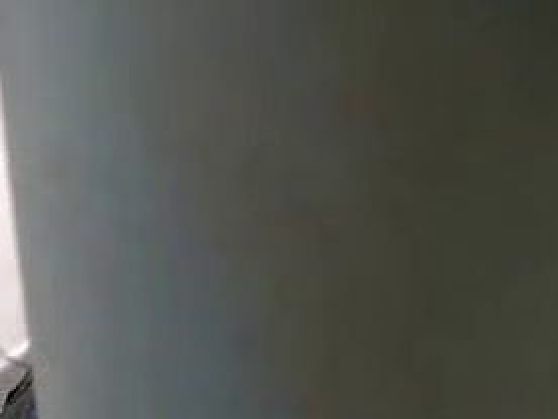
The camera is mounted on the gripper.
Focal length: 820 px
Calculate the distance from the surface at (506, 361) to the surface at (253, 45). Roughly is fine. around 1 in
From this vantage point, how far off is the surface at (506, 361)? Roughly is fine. around 2 in
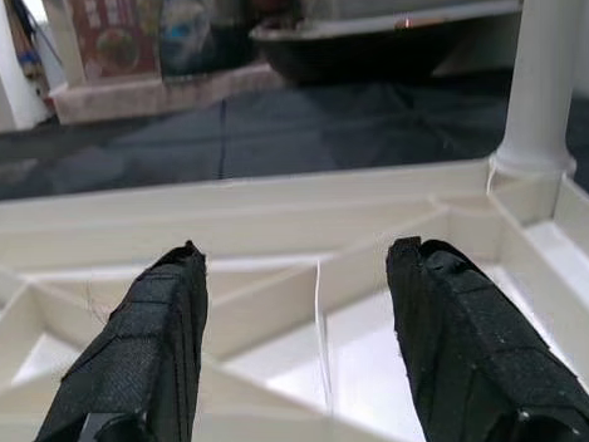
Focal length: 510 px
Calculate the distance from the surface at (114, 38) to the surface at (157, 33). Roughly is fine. around 3 in
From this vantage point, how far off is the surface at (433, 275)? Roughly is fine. around 3 in
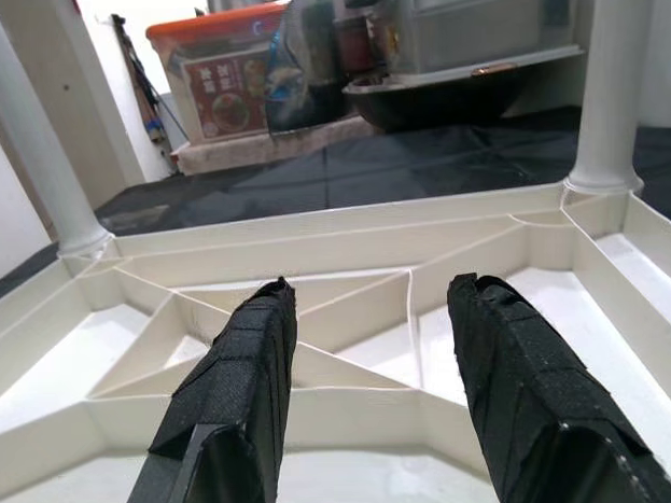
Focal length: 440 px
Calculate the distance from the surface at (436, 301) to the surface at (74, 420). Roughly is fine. around 8 in
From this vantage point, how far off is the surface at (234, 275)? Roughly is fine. around 14 in
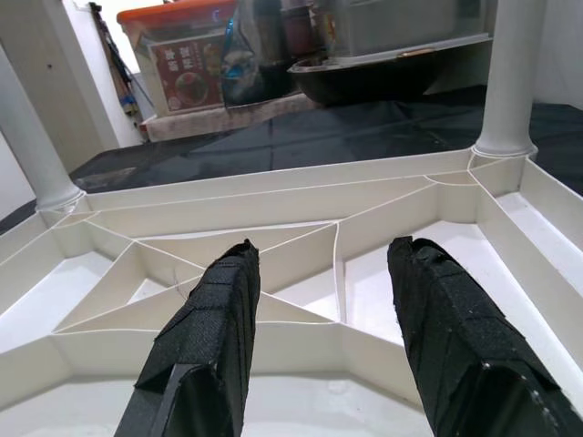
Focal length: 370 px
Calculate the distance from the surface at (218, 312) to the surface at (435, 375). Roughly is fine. around 2 in
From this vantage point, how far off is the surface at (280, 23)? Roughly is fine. around 39 in
